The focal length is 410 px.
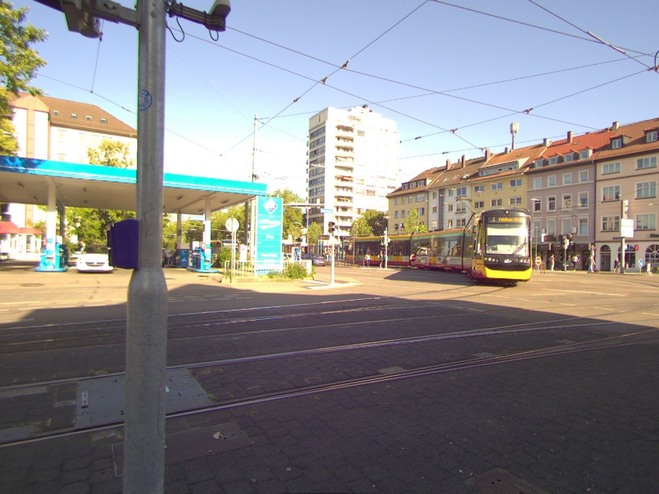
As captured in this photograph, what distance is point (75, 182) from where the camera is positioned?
71.8 ft

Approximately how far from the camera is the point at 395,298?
39.1 feet

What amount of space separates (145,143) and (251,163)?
3184 cm

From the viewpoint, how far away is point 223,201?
30014 millimetres

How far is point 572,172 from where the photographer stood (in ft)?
190

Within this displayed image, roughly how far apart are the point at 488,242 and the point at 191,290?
14190 mm

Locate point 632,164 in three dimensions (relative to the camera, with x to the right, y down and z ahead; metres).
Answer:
(38.08, -9.99, 51.64)

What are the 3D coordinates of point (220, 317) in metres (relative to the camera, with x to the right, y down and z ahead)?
(-2.19, 1.37, 8.11)

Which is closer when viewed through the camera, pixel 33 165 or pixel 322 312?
pixel 322 312

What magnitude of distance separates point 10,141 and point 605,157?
7207cm

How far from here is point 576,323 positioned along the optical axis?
8.18 m

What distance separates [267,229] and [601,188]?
5292 cm

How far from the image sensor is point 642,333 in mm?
7291

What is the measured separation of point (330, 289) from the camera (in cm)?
1510

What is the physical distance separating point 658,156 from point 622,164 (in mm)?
3813

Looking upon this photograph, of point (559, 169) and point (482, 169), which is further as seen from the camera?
point (482, 169)

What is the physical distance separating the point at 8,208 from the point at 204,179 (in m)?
44.2

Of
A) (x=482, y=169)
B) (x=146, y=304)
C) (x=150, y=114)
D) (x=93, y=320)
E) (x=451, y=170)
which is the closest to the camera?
(x=150, y=114)

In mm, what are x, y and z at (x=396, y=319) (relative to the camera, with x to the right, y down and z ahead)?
(1321, 1394, 8093)

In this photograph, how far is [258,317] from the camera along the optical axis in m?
8.15

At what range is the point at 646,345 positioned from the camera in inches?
247

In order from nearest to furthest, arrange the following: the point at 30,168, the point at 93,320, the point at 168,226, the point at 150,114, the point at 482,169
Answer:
1. the point at 150,114
2. the point at 93,320
3. the point at 30,168
4. the point at 168,226
5. the point at 482,169

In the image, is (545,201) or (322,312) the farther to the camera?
(545,201)
